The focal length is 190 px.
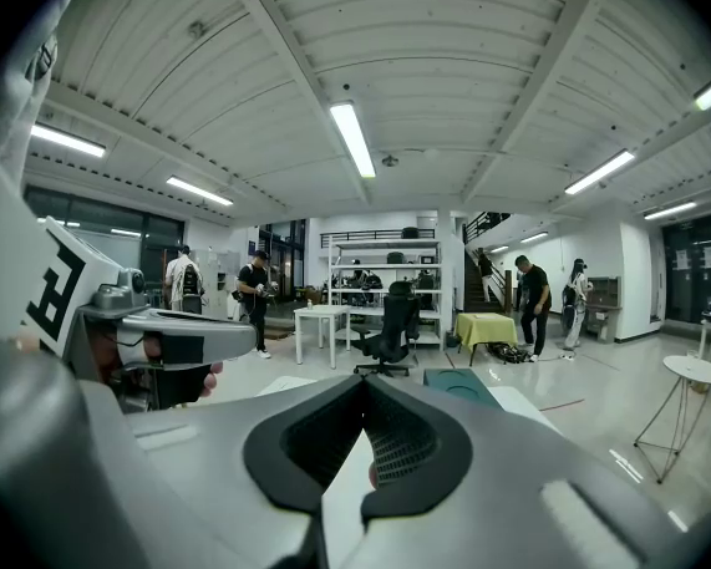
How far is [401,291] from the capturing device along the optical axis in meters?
1.823

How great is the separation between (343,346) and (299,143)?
3.188 meters

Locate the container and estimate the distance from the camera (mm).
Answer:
[460,382], 432 mm

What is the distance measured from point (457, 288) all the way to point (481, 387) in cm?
518.0

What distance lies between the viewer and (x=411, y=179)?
114.62 inches

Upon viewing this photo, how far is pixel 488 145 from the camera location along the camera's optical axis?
1754 millimetres

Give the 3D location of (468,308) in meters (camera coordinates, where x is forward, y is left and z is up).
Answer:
(4.841, -3.261, -0.682)

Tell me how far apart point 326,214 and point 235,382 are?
359.7 cm

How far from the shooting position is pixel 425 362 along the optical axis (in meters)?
2.481

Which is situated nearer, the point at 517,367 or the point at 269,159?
the point at 517,367

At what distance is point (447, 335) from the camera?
10.131 feet

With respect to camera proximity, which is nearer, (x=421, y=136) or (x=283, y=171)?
(x=421, y=136)

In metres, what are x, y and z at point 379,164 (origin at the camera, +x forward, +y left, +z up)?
(2.567, -0.343, 1.827)

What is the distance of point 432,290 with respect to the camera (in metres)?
2.933

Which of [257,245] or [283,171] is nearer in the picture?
[283,171]

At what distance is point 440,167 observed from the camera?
8.053 feet

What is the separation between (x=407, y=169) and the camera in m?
2.630

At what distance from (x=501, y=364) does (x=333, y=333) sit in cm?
243.5
